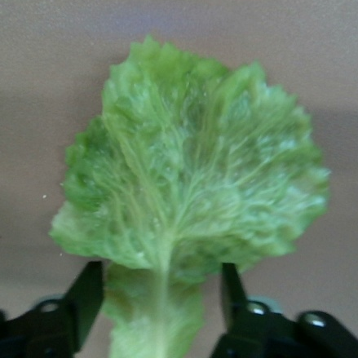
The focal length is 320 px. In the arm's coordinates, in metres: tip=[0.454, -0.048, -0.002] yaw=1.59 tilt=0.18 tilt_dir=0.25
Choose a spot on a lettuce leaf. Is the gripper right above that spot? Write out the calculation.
Lettuce leaf: pixel (191, 191)
Spot straight below the gripper: (163, 278)
Error right in the picture ≈ 0.013 m
Error up in the picture ≈ 0.058 m
Picture right, in the arm's axes = (cos(yaw), sin(yaw)) = (cos(1.59), sin(1.59)) = (-0.019, 1.000)
Picture up, in the arm's axes = (-sin(yaw), cos(yaw)) = (-1.000, -0.019)
Move = error right · picture right + error up · picture up = 0.013 · (-0.019, 1.000) + 0.058 · (-1.000, -0.019) = (-0.058, 0.012) m
New position = tip + move = (0.454, -0.048) + (-0.058, 0.012) = (0.396, -0.036) m
Length of the move = √((-0.058)² + 0.012²) = 0.059 m
Lined up (within 0.02 m)? 0.059 ≥ 0.02, so no
